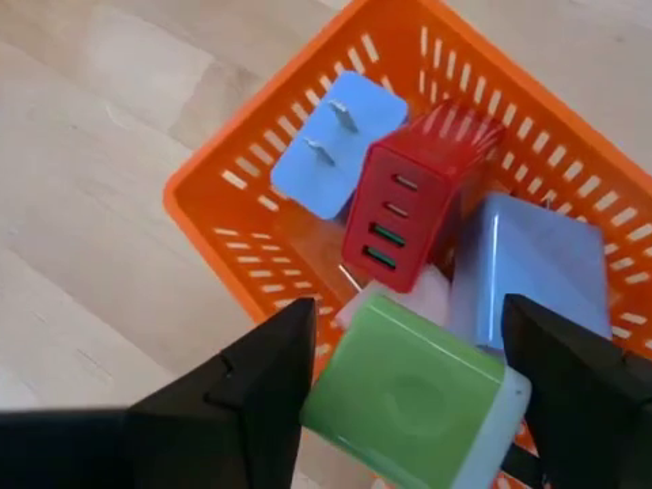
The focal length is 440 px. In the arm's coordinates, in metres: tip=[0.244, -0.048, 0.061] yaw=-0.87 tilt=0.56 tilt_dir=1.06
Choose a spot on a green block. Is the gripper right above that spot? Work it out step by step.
Green block: at (401, 381)
Going straight down, the gripper lands at: (415, 318)
Gap right in the image ≈ 0.002 m
Gap up in the image ≈ -0.011 m
Image right, in the arm's axes = (cos(yaw), sin(yaw)) = (cos(-0.87), sin(-0.87)) = (0.645, -0.764)
Image up, in the arm's axes = (-sin(yaw), cos(yaw)) = (0.764, 0.645)
Move = gap right × image right + gap up × image up = 0.002 × (0.645, -0.764) + (-0.011) × (0.764, 0.645) = (-0.007, -0.009) m
Target = tip + move = (0.244, -0.048) + (-0.007, -0.009) = (0.237, -0.057) m
Length of the move = √((-0.007)² + (-0.009)²) = 0.011 m
Lined up (within 0.02 m)? 0.011 < 0.02, so yes
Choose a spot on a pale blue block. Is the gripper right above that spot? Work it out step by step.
Pale blue block: at (529, 277)
Going straight down, the gripper lands at: (415, 318)
Gap right in the image ≈ 0.030 m
Gap up in the image ≈ 0.010 m
Image right, in the arm's axes = (cos(yaw), sin(yaw)) = (cos(-0.87), sin(-0.87)) = (0.645, -0.764)
Image up, in the arm's axes = (-sin(yaw), cos(yaw)) = (0.764, 0.645)
Move = gap right × image right + gap up × image up = 0.030 × (0.645, -0.764) + 0.010 × (0.764, 0.645) = (0.027, -0.016) m
Target = tip + move = (0.244, -0.048) + (0.027, -0.016) = (0.271, -0.064) m
Length of the move = √(0.027² + (-0.016)²) = 0.031 m
Lined up (within 0.02 m)? 0.031 ≥ 0.02, so no
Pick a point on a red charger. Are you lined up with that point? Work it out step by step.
Red charger: at (406, 190)
Going straight down, the gripper lands at: (415, 318)
Gap right in the image ≈ -0.002 m
Gap up in the image ≈ 0.033 m
Image right, in the arm's axes = (cos(yaw), sin(yaw)) = (cos(-0.87), sin(-0.87)) = (0.645, -0.764)
Image up, in the arm's axes = (-sin(yaw), cos(yaw)) = (0.764, 0.645)
Move = gap right × image right + gap up × image up = -0.002 × (0.645, -0.764) + 0.033 × (0.764, 0.645) = (0.024, 0.023) m
Target = tip + move = (0.244, -0.048) + (0.024, 0.023) = (0.268, -0.025) m
Length of the move = √(0.024² + 0.023²) = 0.033 m
Lined up (within 0.02 m)? 0.033 ≥ 0.02, so no
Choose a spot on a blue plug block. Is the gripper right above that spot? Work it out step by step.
Blue plug block: at (333, 129)
Going straight down, the gripper lands at: (415, 318)
Gap right in the image ≈ -0.027 m
Gap up in the image ≈ 0.059 m
Image right, in the arm's axes = (cos(yaw), sin(yaw)) = (cos(-0.87), sin(-0.87)) = (0.645, -0.764)
Image up, in the arm's axes = (-sin(yaw), cos(yaw)) = (0.764, 0.645)
Move = gap right × image right + gap up × image up = -0.027 × (0.645, -0.764) + 0.059 × (0.764, 0.645) = (0.028, 0.059) m
Target = tip + move = (0.244, -0.048) + (0.028, 0.059) = (0.272, 0.011) m
Length of the move = √(0.028² + 0.059²) = 0.065 m
Lined up (within 0.02 m)? 0.065 ≥ 0.02, so no
